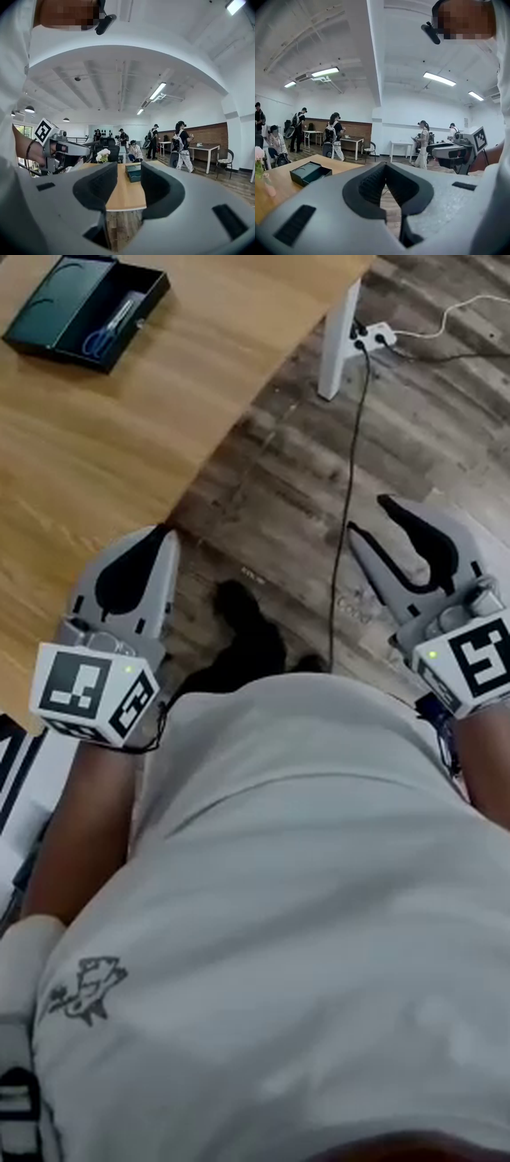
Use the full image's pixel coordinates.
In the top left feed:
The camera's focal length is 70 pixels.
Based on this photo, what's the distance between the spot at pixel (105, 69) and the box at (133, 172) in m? 2.96 meters
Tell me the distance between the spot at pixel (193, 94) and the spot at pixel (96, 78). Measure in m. 3.95 meters
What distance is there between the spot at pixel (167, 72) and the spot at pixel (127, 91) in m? 1.97 meters
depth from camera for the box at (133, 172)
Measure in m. 0.70 meters
